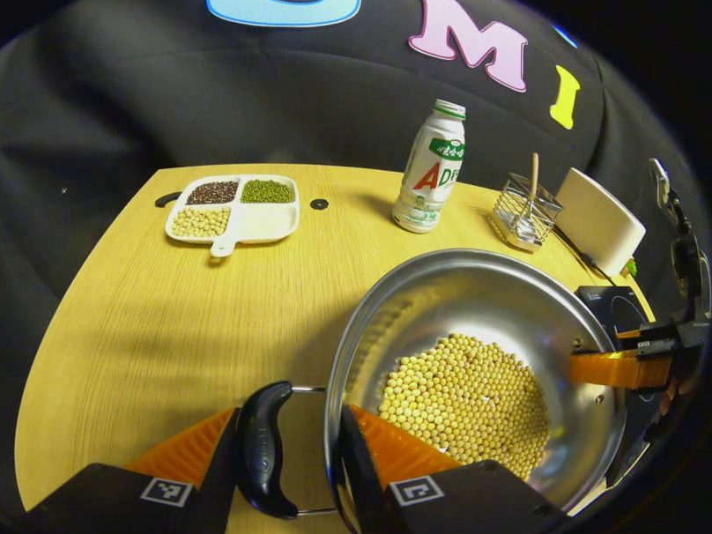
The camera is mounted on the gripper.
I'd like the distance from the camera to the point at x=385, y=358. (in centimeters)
20.4 cm.
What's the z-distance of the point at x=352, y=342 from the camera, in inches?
6.0 in.
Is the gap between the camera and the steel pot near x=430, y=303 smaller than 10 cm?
No.
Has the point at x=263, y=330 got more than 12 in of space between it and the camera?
No.
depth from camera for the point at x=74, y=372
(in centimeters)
12.5 cm.
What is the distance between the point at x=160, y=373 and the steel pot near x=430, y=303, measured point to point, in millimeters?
222 mm.
